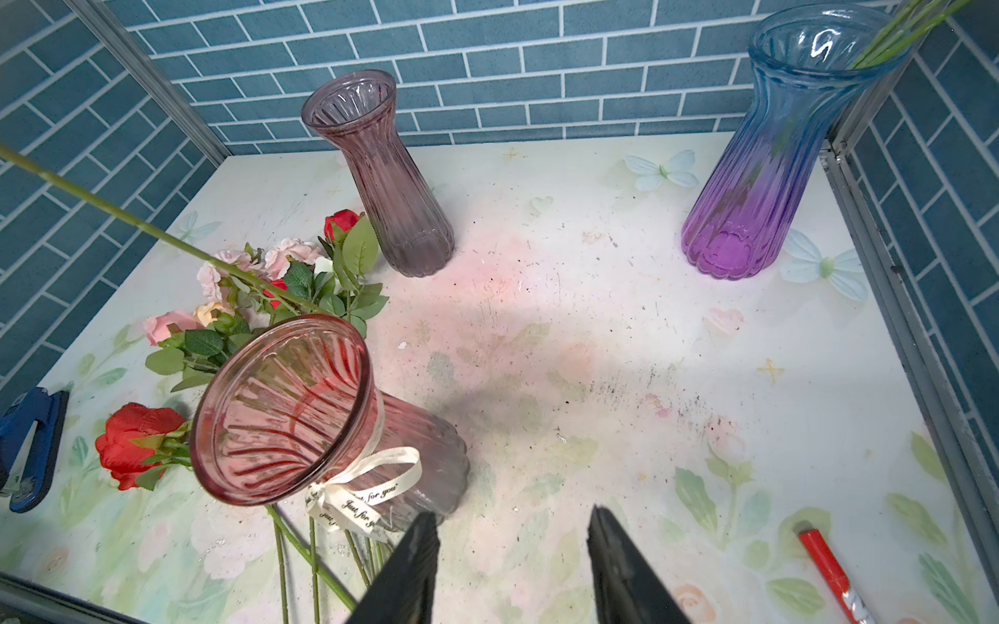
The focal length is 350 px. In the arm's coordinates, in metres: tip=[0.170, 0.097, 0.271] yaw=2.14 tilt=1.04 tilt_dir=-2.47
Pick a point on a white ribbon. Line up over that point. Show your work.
White ribbon: at (338, 505)
Where the gripper would land: (558, 554)
Gap right in the image ~ -0.114 m
Gap up in the image ~ 0.019 m
Image right, in the arm's axes = (cos(yaw), sin(yaw)) = (cos(2.14), sin(2.14)) = (-0.539, 0.842)
Image up, in the arm's axes = (-sin(yaw), cos(yaw)) = (-0.842, -0.539)
Move = gap right * image right + gap up * image up = -0.114 * (-0.539, 0.842) + 0.019 * (-0.842, -0.539) = (0.045, -0.106) m
Target = tip + move = (0.170, 0.097) + (0.045, -0.106) = (0.215, -0.009) m
Distance to move = sqrt(0.045**2 + (-0.106)**2) = 0.115 m
Lined up to begin with (within 0.02 m)? 0.115 >= 0.02, so no
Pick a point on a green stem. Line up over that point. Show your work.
Green stem: at (328, 577)
Where the gripper would land: (558, 554)
Gap right in the image ~ -0.217 m
Gap up in the image ~ -0.015 m
Image right, in the arm's axes = (cos(yaw), sin(yaw)) = (cos(2.14), sin(2.14)) = (-0.539, 0.842)
Image up, in the arm's axes = (-sin(yaw), cos(yaw)) = (-0.842, -0.539)
Move = gap right * image right + gap up * image up = -0.217 * (-0.539, 0.842) + (-0.015) * (-0.842, -0.539) = (0.130, -0.175) m
Target = tip + move = (0.170, 0.097) + (0.130, -0.175) = (0.300, -0.078) m
Distance to move = sqrt(0.130**2 + (-0.175)**2) = 0.218 m
Lined up to begin with (within 0.02 m)? 0.218 >= 0.02, so no
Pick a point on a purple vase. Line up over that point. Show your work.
Purple vase: at (806, 42)
Where the gripper would land: (558, 554)
Gap right in the image ~ 0.247 m
Gap up in the image ~ 0.337 m
Image right, in the arm's axes = (cos(yaw), sin(yaw)) = (cos(2.14), sin(2.14)) = (-0.539, 0.842)
Image up, in the arm's axes = (-sin(yaw), cos(yaw)) = (-0.842, -0.539)
Move = gap right * image right + gap up * image up = 0.247 * (-0.539, 0.842) + 0.337 * (-0.842, -0.539) = (-0.417, 0.026) m
Target = tip + move = (0.170, 0.097) + (-0.417, 0.026) = (-0.247, 0.123) m
Distance to move = sqrt((-0.417)**2 + 0.026**2) = 0.418 m
Lined up to begin with (within 0.02 m)? 0.418 >= 0.02, so no
